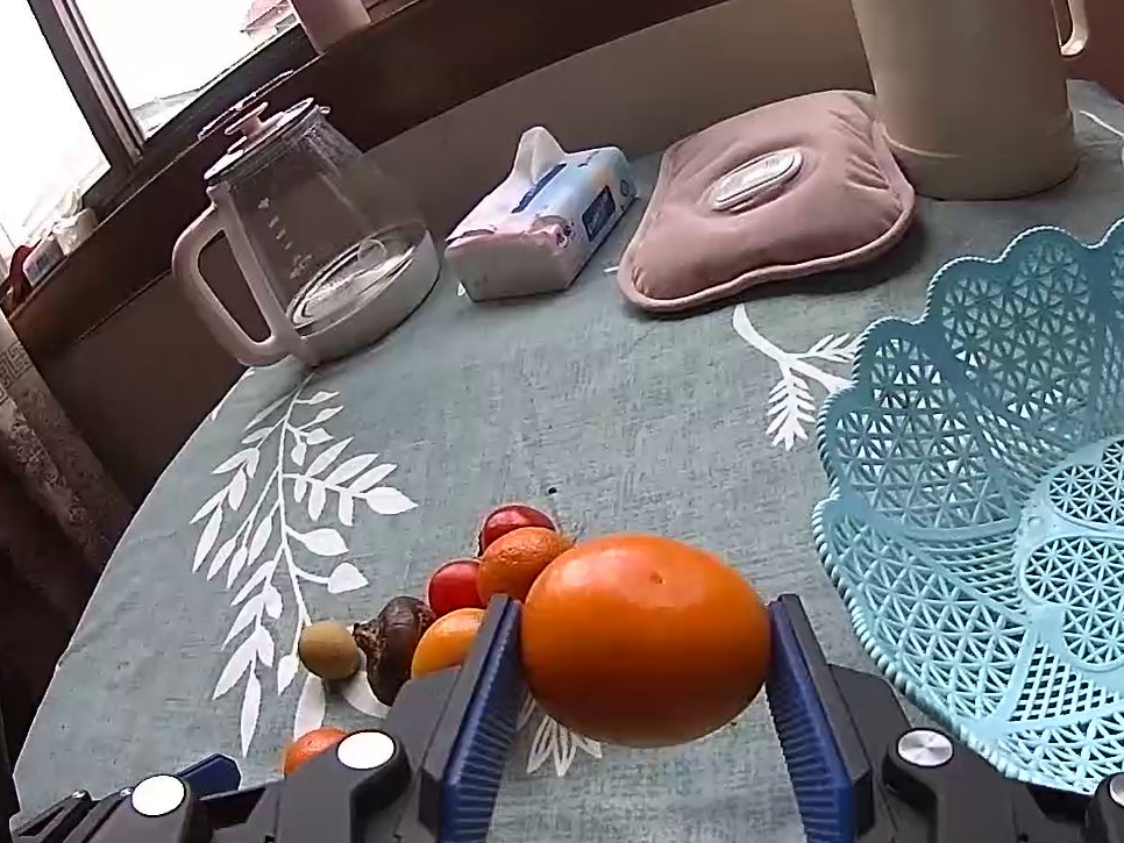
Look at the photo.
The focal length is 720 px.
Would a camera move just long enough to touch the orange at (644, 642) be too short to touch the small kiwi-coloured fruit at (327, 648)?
yes
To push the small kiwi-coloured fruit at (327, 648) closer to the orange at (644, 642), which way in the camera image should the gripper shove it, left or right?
right
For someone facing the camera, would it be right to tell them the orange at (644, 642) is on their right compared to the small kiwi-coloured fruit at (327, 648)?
no
